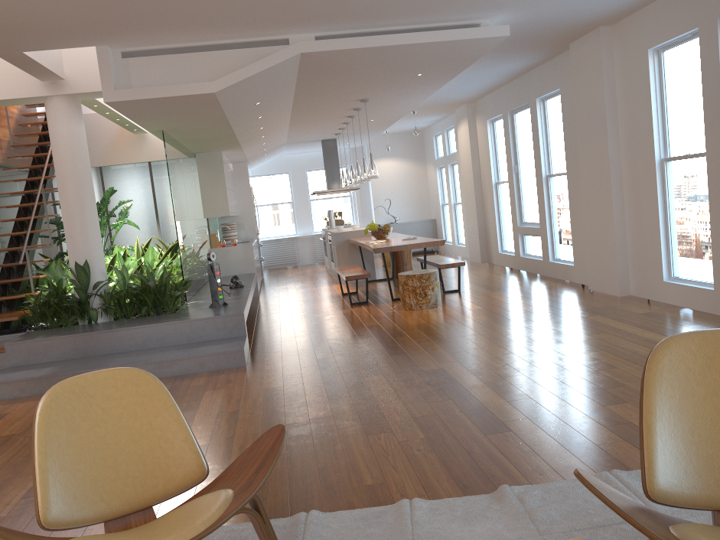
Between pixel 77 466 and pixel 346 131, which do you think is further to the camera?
pixel 346 131

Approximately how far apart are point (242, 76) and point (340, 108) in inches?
143

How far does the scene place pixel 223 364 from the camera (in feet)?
18.5

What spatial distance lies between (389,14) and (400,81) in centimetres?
209

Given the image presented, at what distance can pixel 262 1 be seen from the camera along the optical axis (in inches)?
187

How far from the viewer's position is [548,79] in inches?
328

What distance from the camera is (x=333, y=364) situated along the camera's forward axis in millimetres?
5382

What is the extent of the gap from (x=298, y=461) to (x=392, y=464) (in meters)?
0.49

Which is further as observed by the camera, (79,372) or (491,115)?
(491,115)

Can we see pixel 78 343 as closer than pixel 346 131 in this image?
Yes

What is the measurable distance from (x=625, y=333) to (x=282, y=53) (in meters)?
3.56

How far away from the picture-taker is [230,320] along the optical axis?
20.4 ft

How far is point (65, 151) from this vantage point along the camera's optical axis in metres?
6.53

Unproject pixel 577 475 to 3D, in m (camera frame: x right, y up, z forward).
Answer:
(0.52, -0.49, 1.62)

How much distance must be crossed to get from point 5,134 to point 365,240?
16.6ft

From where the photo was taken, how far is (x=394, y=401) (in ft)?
13.8

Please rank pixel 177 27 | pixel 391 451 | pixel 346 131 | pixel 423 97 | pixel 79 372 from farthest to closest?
pixel 346 131
pixel 423 97
pixel 79 372
pixel 177 27
pixel 391 451

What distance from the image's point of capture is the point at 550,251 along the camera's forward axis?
895cm

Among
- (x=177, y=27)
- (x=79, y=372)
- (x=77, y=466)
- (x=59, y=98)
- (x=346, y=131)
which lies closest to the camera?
(x=77, y=466)

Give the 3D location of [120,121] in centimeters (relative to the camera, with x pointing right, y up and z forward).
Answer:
(-326, 202, 929)

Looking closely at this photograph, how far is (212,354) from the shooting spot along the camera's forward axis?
5635 mm

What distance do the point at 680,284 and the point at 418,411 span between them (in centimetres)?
336

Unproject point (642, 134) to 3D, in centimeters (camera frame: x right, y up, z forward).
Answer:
(267, 128, 638)
